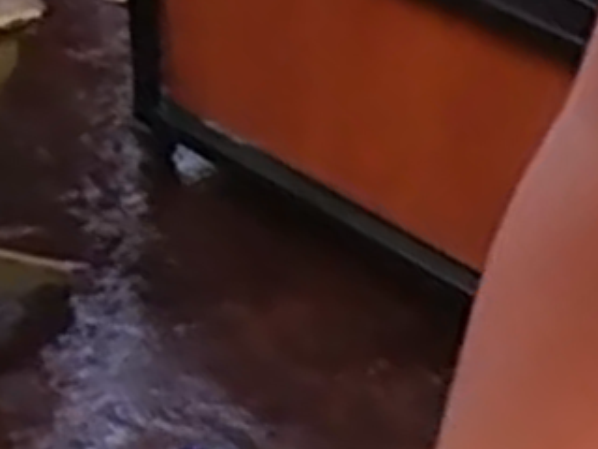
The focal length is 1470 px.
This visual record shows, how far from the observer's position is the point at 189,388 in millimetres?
1429

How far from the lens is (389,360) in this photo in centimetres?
139.0

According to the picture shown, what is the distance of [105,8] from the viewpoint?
2120 millimetres

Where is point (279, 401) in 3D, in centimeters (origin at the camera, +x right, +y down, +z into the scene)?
(-1.9, 17.1, 142.5)

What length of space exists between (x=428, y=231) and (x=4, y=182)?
0.551 m

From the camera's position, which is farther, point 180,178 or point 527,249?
point 180,178

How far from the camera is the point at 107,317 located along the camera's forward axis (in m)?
1.523

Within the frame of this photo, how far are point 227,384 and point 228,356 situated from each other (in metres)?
0.044

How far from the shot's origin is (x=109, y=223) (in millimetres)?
1714

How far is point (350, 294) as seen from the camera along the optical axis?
5.055 ft

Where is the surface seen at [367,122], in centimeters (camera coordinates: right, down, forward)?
(7.2, -10.7, 154.1)

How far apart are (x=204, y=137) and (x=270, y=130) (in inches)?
4.16

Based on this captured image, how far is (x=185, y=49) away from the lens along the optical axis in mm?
1640

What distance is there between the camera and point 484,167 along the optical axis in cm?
148.4

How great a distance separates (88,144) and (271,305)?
0.387 m

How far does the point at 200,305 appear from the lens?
156.0 centimetres

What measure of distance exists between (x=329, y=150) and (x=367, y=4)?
0.754 ft

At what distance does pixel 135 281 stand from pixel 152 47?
11.64 inches

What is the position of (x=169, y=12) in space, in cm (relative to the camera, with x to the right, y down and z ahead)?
(-14.5, -23.8, 164.3)
